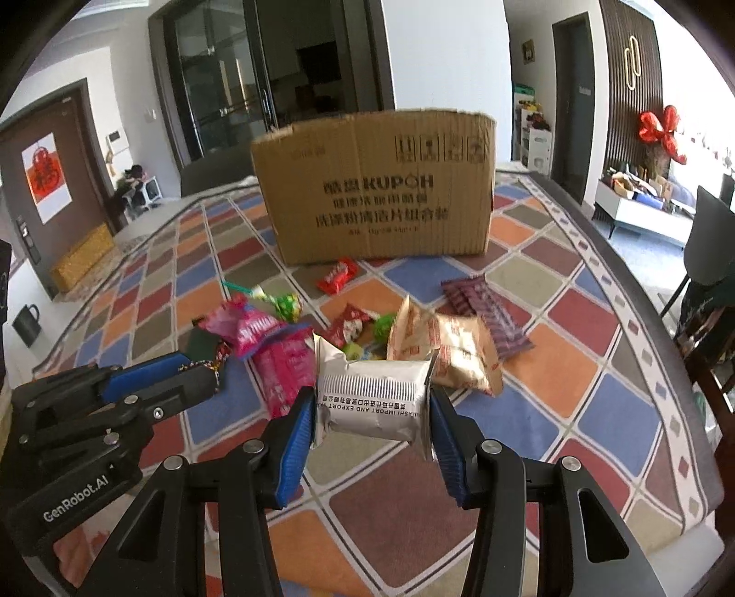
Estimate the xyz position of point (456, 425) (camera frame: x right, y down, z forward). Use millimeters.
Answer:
(27, 35, 82)

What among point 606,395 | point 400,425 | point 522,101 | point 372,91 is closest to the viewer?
point 400,425

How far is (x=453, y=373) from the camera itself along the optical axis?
16.8 centimetres

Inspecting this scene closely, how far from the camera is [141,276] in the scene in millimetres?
394

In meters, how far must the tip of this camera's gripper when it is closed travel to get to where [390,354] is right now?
0.047

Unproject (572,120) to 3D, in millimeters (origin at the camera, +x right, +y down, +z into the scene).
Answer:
(2279, -2231, 2007)

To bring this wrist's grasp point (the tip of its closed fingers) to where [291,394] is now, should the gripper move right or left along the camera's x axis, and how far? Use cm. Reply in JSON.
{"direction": "left", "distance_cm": 5.4}

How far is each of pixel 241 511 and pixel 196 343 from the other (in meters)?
0.230

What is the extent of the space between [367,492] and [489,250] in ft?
0.900

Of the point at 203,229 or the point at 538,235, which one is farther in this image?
the point at 203,229

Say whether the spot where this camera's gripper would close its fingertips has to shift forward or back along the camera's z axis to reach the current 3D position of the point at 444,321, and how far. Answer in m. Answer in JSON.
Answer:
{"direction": "forward", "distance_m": 0.046}

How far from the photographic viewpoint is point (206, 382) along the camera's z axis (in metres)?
0.120

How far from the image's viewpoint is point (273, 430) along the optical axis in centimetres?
8.2

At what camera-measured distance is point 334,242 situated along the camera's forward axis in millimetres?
291

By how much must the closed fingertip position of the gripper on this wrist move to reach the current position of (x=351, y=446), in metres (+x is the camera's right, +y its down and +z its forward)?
(-0.013, 0.045, 0.034)

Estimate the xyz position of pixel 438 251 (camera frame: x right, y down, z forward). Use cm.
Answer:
(7.1, -6.9, 29.1)

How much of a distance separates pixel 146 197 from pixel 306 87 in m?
2.436

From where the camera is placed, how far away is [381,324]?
0.206 m

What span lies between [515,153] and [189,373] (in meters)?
4.018

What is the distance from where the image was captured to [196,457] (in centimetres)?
15.9

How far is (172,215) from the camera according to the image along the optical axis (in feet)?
2.179

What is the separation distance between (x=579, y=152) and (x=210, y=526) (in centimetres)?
349.1

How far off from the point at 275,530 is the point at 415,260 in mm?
276

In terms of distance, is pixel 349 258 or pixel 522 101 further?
pixel 522 101

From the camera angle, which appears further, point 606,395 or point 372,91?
point 372,91

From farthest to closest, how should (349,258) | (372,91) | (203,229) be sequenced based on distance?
(372,91) > (203,229) > (349,258)

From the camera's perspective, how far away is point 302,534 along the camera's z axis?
11.9cm
